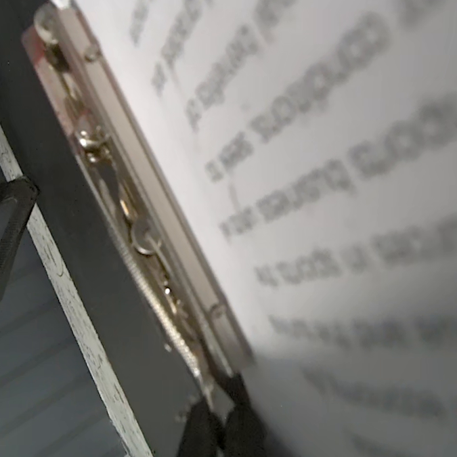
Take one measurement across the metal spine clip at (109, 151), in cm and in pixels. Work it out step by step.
Physical size ~ 7.5 cm
Edges: (38, 10), (224, 379)
Apparent size = sqrt((224 - 38)**2 + (379 - 10)**2) = 413 px
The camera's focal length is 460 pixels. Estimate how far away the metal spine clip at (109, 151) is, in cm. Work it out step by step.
Distance = focal length * physical size / apparent size = 460 * 7.5 / 413 = 8.4 cm
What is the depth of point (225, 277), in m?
0.076
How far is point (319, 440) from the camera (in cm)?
7.0
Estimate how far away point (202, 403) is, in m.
0.089
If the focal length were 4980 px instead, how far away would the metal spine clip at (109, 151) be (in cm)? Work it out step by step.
Distance = focal length * physical size / apparent size = 4980 * 7.5 / 413 = 90.4 cm
